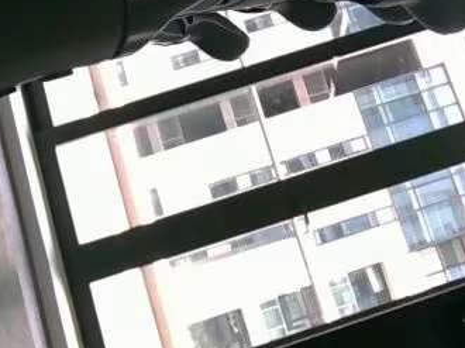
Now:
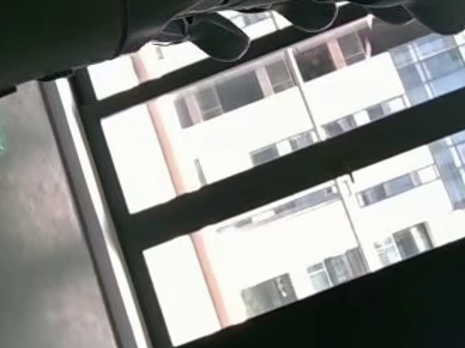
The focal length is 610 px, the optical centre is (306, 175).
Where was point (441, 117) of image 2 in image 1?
[401, 161]
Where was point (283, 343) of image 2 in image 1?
out of view
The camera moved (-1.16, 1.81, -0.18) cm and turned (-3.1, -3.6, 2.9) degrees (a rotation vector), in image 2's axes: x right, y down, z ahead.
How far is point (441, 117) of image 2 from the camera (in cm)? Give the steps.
In image 1: (401, 161)
Lens distortion: small
Without the rotation = (401, 161) rotated by (3.1, 3.6, -2.9) degrees = (439, 122)
Parallax in y = 122 - 117 = 5 px, too small to triangulate
Estimated depth ≈ 191.4 cm
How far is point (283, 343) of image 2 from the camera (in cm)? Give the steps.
In image 1: out of view, so can't triangulate
Estimated depth ≈ 35.7 cm
